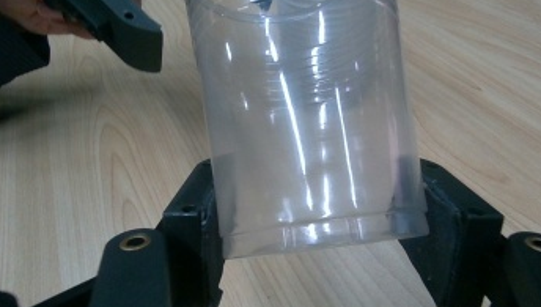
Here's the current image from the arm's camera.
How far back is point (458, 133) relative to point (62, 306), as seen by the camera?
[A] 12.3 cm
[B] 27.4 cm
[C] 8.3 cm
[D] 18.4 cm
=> [D]
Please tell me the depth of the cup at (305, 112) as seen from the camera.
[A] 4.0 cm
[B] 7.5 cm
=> [B]
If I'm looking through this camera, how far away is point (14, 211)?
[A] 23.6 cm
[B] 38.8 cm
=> [A]
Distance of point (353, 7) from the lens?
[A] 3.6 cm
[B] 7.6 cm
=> [B]
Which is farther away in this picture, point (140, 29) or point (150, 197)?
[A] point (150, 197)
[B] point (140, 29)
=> [A]
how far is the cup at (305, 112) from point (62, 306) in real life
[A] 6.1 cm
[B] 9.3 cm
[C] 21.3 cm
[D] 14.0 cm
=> [A]
